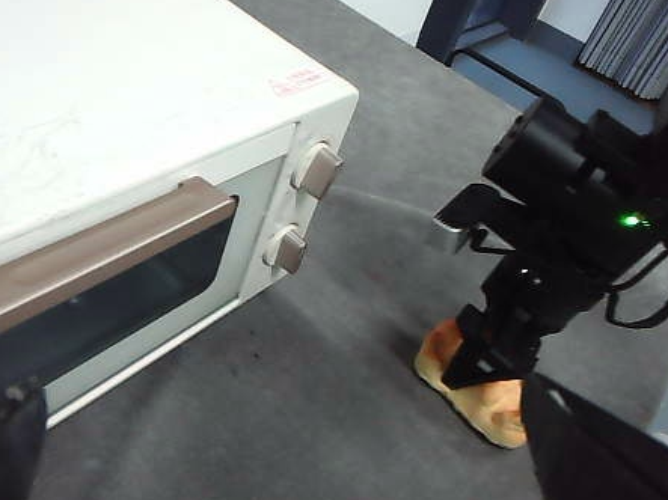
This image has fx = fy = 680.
> Figure out whether the bread located at (480,398) lies left or right of the hand.
right
> In the wrist cam view, is the bread located at (480,398) up or down from where the gripper points, and by how much in cm? A rough figure will do.
22 centimeters down
